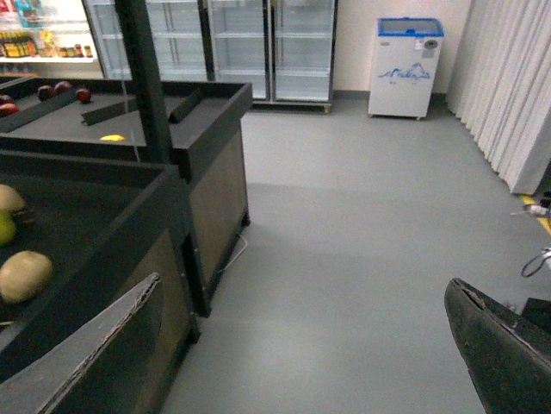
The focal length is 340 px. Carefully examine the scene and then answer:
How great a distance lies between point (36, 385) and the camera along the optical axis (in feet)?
0.199

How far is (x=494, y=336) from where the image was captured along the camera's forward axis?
79 millimetres

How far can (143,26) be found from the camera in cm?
79.6

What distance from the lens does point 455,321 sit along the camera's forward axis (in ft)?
0.313

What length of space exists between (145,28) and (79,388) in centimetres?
91.5

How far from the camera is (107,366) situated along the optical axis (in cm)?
7.2

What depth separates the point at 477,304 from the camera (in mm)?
85

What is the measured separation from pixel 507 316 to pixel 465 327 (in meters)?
0.013

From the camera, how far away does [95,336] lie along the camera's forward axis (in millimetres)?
72

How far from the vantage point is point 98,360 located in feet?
0.226

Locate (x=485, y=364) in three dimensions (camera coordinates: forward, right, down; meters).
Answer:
(0.083, 0.051, 0.037)

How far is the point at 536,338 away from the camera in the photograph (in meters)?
0.073

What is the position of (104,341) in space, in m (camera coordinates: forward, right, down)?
(0.071, -0.036, 0.027)

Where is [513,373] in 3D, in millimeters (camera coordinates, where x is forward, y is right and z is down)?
(75, 52, 36)
